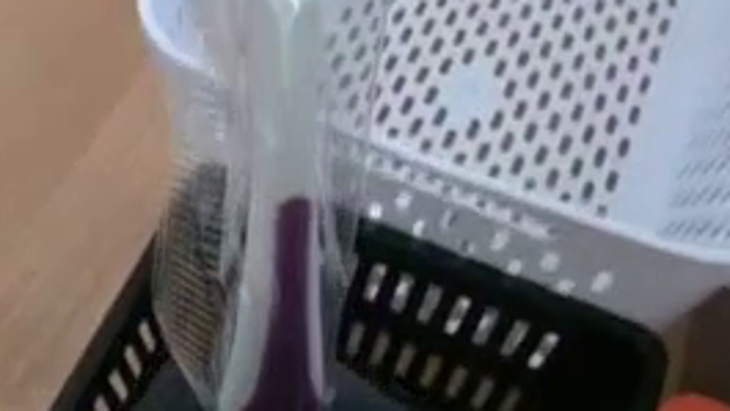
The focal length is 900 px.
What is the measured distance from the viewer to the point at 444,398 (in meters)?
0.23

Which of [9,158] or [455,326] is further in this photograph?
[9,158]

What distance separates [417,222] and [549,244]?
29 mm

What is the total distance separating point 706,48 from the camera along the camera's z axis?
0.32 metres

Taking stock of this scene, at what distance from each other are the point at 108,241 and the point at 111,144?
0.116ft

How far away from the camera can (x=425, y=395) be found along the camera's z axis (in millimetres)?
236

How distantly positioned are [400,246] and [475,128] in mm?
99

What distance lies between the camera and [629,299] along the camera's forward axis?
0.20 metres

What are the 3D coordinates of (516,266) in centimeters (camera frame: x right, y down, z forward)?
(3.1, 1.3, 20.2)

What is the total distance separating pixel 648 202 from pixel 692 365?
0.166 feet

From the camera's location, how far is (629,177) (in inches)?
11.40

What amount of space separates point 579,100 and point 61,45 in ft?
0.56

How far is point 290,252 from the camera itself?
0.234ft

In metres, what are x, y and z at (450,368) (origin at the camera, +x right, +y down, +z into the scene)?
(0.020, 0.040, 0.225)

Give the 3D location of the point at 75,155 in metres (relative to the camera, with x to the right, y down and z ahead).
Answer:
(-0.091, -0.016, 0.270)

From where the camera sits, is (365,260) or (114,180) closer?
(365,260)

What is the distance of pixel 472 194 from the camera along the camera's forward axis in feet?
0.60

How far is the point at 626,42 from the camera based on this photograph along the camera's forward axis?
321 mm

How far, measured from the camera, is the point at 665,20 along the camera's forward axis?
32.9 cm
